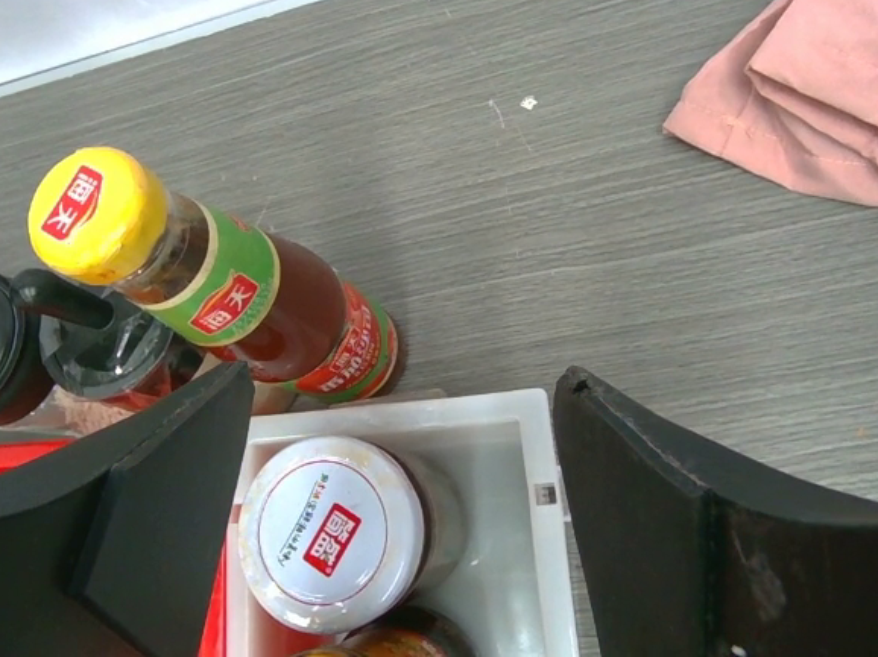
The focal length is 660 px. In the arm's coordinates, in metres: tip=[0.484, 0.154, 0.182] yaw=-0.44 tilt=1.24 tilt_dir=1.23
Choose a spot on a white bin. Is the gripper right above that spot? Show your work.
White bin: pixel (482, 436)
Going straight down, the gripper lands at: (475, 438)
Error right in the picture ≈ 0.003 m
Error up in the picture ≈ 0.001 m
Picture right, in the arm's axes = (cos(yaw), sin(yaw)) = (cos(-0.44), sin(-0.44)) = (0.905, -0.426)
Picture up, in the arm's axes = (-sin(yaw), cos(yaw)) = (0.426, 0.905)
Move = error right × picture right + error up × picture up = 0.003 × (0.905, -0.426) + 0.001 × (0.426, 0.905) = (0.003, 0.000) m
Target = tip + move = (0.484, 0.154) + (0.003, 0.000) = (0.487, 0.154) m
Length of the move = √(0.003² + 0.000²) = 0.003 m
Lined up (within 0.02 m)? 0.003 < 0.02, so yes
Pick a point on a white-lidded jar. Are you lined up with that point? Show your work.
White-lidded jar: pixel (353, 528)
Going straight down, the gripper lands at: (475, 438)
Error right in the picture ≈ -0.034 m
Error up in the picture ≈ -0.031 m
Picture right, in the arm's axes = (cos(yaw), sin(yaw)) = (cos(-0.44), sin(-0.44)) = (0.905, -0.426)
Picture up, in the arm's axes = (-sin(yaw), cos(yaw)) = (0.426, 0.905)
Move = error right × picture right + error up × picture up = -0.034 × (0.905, -0.426) + (-0.031) × (0.426, 0.905) = (-0.044, -0.014) m
Target = tip + move = (0.484, 0.154) + (-0.044, -0.014) = (0.440, 0.140) m
Length of the move = √((-0.044)² + (-0.014)²) = 0.046 m
Lined up (within 0.02 m)? 0.046 ≥ 0.02, so no
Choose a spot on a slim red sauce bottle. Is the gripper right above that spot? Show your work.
Slim red sauce bottle: pixel (231, 284)
Going straight down, the gripper lands at: (475, 438)
Error right in the picture ≈ -0.055 m
Error up in the picture ≈ 0.036 m
Picture right, in the arm's axes = (cos(yaw), sin(yaw)) = (cos(-0.44), sin(-0.44)) = (0.905, -0.426)
Picture up, in the arm's axes = (-sin(yaw), cos(yaw)) = (0.426, 0.905)
Move = error right × picture right + error up × picture up = -0.055 × (0.905, -0.426) + 0.036 × (0.426, 0.905) = (-0.034, 0.056) m
Target = tip + move = (0.484, 0.154) + (-0.034, 0.056) = (0.450, 0.210) m
Length of the move = √((-0.034)² + 0.056²) = 0.066 m
Lined up (within 0.02 m)? 0.066 ≥ 0.02, so no
